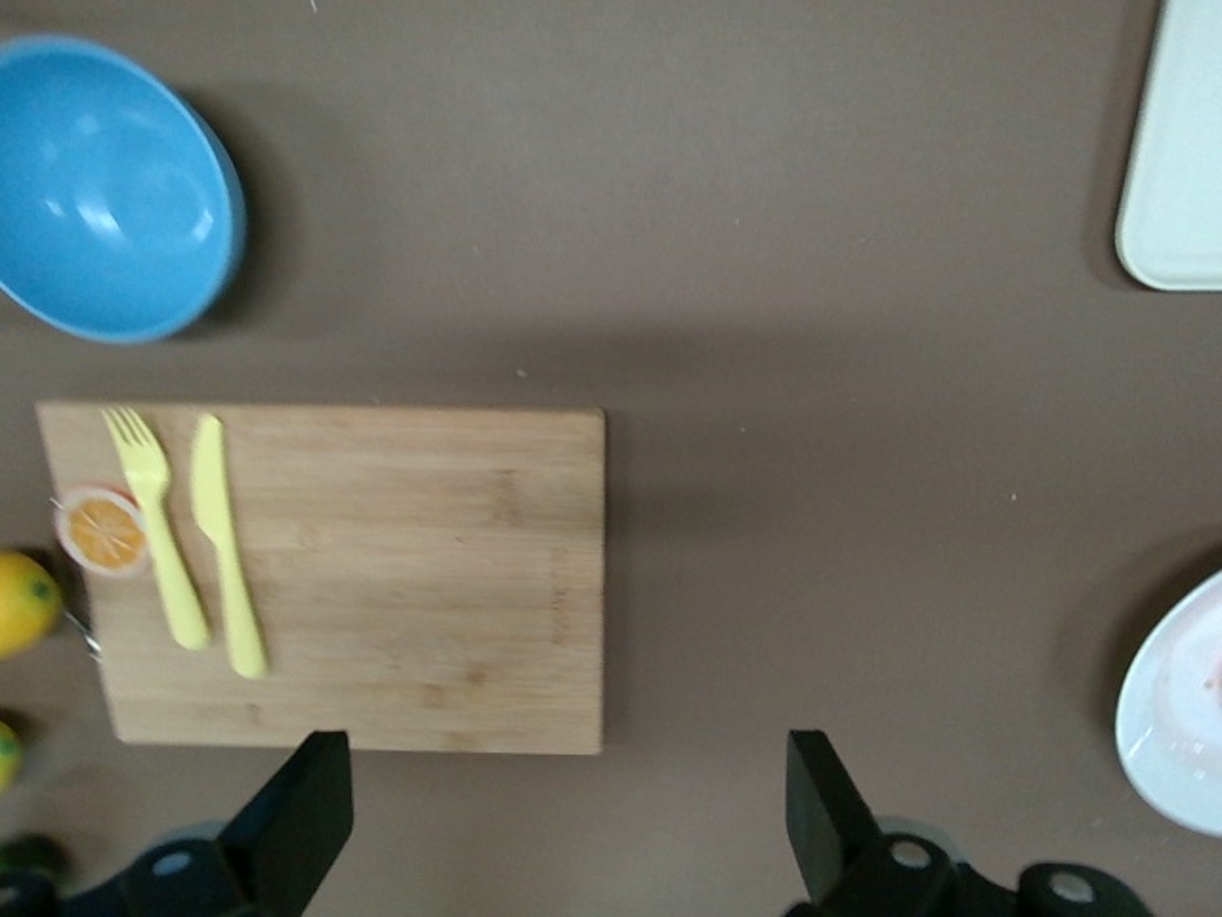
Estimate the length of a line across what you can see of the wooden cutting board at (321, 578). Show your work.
True size ≈ 32.7 cm
Opposite edges: (82, 574), (603, 583)
Size in the image = √((603 - 82)² + (583 - 574)²) = 521 px
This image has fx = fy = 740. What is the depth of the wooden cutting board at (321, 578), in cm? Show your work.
Depth = focal length × true size / size in the image = 740 × 32.7 / 521 = 46.4 cm
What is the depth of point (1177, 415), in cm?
43.6
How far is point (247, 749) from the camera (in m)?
0.518
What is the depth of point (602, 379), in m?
0.433
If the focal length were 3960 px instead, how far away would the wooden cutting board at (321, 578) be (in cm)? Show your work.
Depth = focal length × true size / size in the image = 3960 × 32.7 / 521 = 248.5 cm
